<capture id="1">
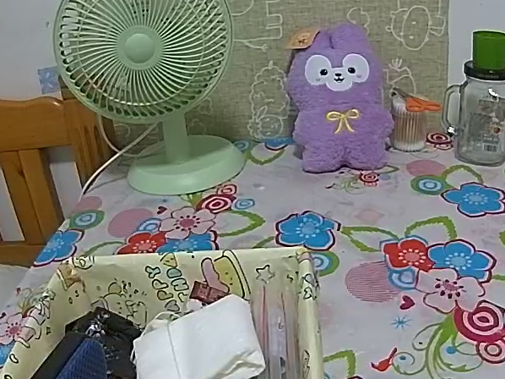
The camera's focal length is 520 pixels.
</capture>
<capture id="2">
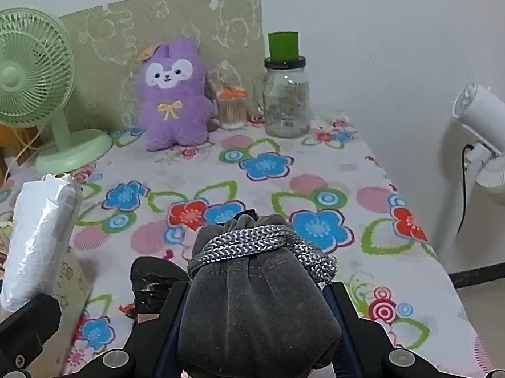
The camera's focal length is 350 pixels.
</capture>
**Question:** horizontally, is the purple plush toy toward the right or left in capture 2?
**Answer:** Left

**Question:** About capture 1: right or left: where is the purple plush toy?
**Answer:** Right

